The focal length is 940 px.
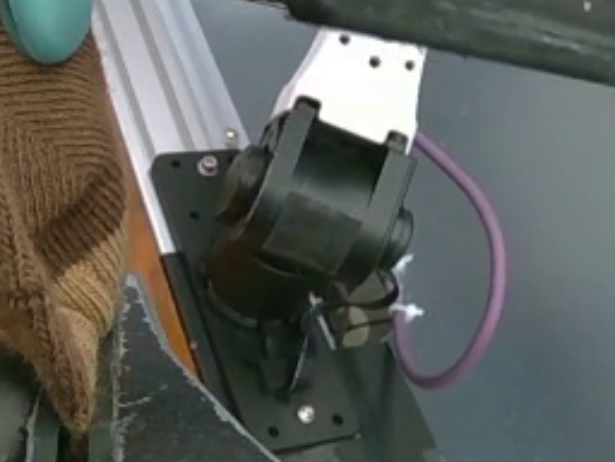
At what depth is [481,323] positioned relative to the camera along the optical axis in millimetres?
585

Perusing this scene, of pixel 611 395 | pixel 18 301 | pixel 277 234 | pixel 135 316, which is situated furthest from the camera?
pixel 611 395

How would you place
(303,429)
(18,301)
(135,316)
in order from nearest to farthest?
(18,301) → (135,316) → (303,429)

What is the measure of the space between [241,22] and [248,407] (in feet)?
1.07

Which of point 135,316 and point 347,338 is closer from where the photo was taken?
point 135,316

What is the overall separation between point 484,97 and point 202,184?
28.4cm

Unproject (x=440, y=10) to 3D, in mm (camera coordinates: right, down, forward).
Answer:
(11, -19, 81)

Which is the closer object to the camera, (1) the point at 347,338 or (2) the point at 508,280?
(1) the point at 347,338

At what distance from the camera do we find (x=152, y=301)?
0.55 m

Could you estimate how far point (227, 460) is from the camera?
0.08 metres

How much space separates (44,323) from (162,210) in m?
0.49

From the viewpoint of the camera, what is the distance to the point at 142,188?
1.932ft

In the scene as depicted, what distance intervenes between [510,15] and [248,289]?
0.44 metres

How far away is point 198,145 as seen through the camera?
630mm

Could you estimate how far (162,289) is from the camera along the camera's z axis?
1.818 ft

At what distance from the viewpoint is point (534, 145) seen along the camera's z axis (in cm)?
76.7

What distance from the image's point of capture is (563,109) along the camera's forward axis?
0.81m

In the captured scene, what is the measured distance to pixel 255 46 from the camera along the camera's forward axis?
0.71 m

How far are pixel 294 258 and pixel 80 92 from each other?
36.6cm

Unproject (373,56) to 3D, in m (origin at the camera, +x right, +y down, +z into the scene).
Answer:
(0.032, -0.085, 0.464)

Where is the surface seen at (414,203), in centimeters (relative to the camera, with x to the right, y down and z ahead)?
(7.2, -2.0, 67.7)

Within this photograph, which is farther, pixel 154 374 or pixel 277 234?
pixel 277 234

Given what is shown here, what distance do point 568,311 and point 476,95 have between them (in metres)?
0.20
